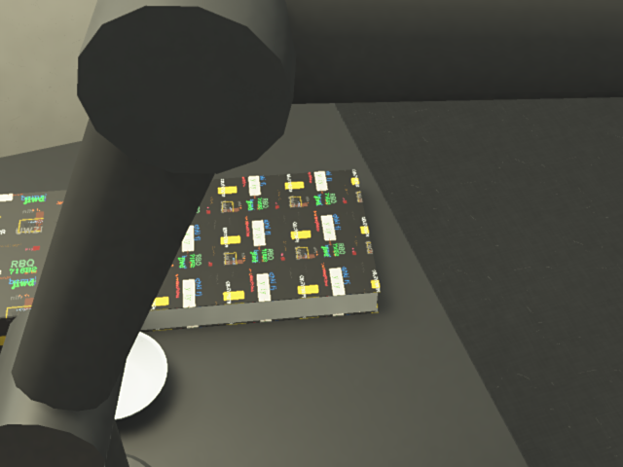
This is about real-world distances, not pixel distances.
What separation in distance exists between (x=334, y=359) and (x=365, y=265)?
8.8cm

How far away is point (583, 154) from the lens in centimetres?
201.1

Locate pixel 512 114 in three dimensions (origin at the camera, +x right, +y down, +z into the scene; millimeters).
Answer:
(475, -282, 2103)

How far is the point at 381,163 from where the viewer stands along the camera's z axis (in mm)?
1987

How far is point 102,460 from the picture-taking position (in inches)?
18.92

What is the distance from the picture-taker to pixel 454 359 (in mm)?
742

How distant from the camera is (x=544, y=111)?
2.11 metres

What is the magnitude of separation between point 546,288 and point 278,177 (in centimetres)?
104.4

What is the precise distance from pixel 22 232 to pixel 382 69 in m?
0.53

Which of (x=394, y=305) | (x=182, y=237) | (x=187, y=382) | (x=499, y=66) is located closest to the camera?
(x=499, y=66)

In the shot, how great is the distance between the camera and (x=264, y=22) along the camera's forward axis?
0.28 m

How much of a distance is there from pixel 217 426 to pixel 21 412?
258 millimetres

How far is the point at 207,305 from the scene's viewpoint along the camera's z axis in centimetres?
74.2

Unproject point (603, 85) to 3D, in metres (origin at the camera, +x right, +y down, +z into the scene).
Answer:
(0.121, -0.061, 0.368)

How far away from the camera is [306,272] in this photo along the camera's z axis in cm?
76.6

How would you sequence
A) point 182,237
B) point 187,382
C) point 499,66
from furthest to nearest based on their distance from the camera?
point 187,382
point 182,237
point 499,66

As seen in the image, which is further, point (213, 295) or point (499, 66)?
point (213, 295)

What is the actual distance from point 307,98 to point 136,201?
0.08 meters

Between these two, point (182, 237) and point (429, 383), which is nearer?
point (182, 237)

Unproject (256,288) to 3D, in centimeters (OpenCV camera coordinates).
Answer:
(-4.7, 4.7, 75.4)

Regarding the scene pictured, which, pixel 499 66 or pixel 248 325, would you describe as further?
pixel 248 325

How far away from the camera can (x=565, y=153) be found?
6.606 feet

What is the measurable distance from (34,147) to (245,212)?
0.43 m
